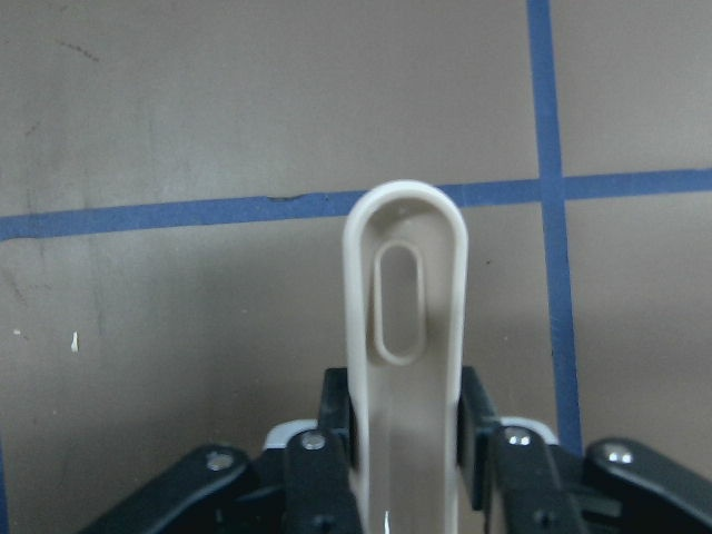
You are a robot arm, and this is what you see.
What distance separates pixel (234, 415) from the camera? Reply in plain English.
It's about 21.2 cm away.
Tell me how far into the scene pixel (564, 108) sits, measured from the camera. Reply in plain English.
Roughly 21.6 cm from the viewpoint.
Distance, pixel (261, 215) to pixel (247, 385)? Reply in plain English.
I'd say 7.0 cm.
